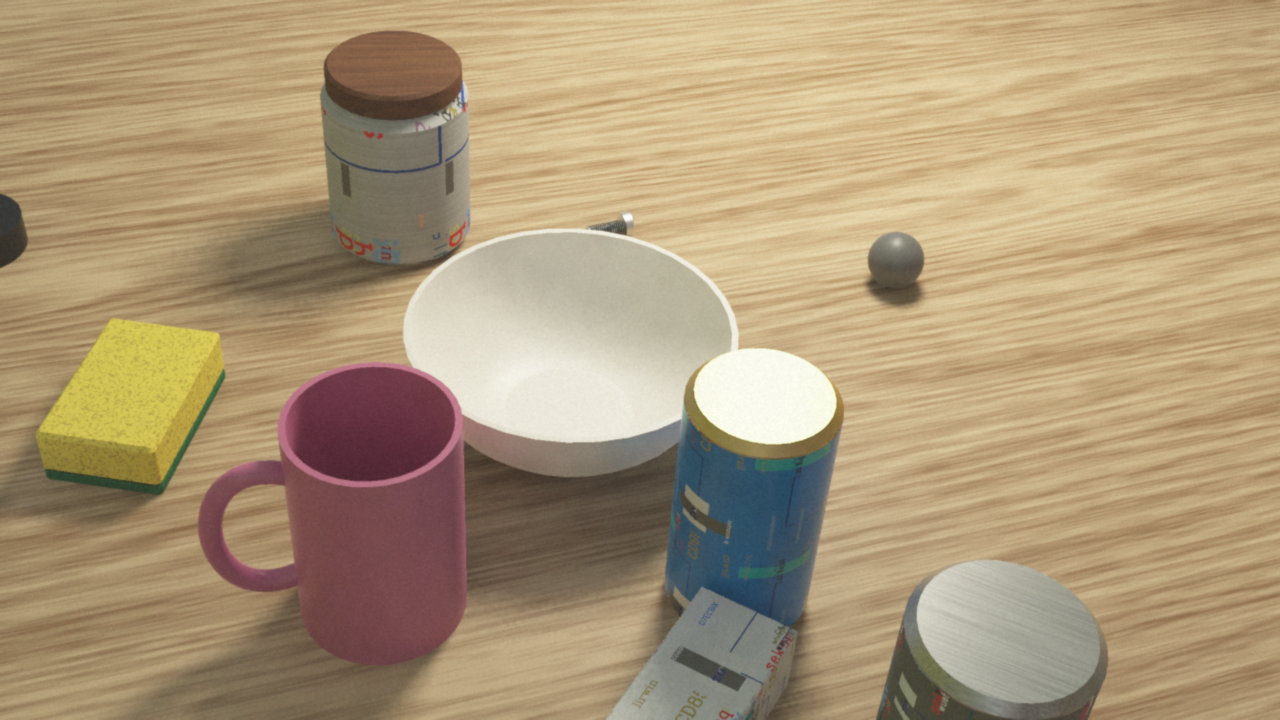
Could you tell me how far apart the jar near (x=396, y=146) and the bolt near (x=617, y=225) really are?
0.148 meters.

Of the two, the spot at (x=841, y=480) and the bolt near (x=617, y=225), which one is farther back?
The bolt near (x=617, y=225).

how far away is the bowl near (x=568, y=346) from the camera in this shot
0.816 meters.

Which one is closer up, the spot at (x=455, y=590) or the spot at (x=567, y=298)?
The spot at (x=455, y=590).

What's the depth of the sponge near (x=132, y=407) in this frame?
0.727 meters.

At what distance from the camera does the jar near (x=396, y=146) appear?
0.814 meters.

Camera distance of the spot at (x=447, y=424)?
0.640 meters.

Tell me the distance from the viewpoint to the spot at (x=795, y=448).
0.602 meters.

